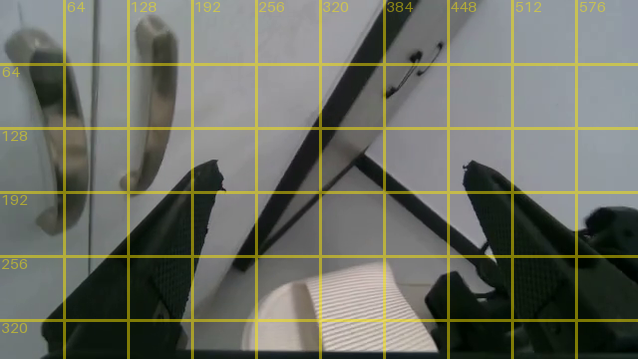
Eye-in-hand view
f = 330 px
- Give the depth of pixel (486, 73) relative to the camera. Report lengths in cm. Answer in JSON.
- {"result_cm": 97.7}
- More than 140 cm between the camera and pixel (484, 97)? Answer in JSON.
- {"result": false}
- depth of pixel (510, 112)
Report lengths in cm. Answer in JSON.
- {"result_cm": 99.3}
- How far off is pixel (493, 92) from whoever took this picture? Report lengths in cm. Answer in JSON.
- {"result_cm": 99.0}
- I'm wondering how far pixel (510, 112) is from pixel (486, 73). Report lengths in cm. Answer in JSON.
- {"result_cm": 14.3}
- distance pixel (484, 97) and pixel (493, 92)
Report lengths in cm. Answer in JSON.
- {"result_cm": 2.8}
